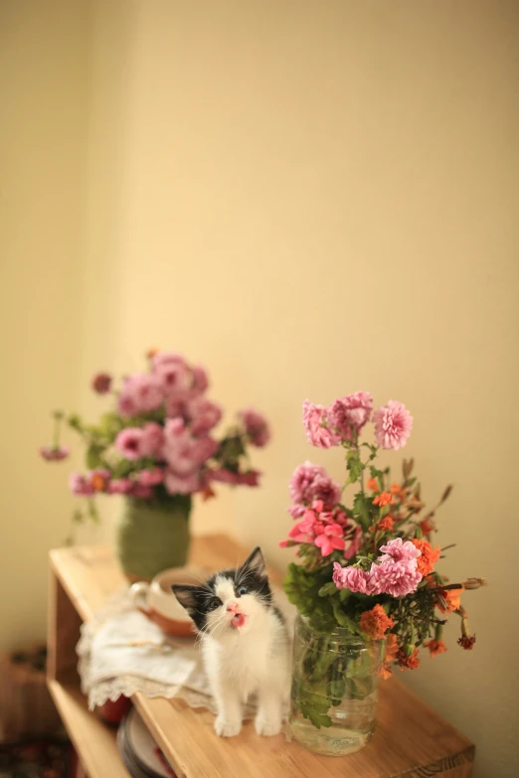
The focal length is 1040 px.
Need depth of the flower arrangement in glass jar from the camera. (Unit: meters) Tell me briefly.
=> Somewhere near 1.15 m.
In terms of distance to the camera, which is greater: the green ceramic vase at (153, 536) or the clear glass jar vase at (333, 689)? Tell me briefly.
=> That's the green ceramic vase.
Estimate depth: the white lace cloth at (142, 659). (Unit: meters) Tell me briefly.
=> The depth is 1.35 m.
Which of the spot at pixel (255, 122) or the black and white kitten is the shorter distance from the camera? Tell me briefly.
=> It's the black and white kitten.
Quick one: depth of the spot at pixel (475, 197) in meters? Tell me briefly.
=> 1.23 m or so.
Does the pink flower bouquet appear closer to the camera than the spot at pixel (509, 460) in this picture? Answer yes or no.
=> No.
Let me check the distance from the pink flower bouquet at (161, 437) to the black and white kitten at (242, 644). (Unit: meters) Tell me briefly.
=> Just about 0.42 m.
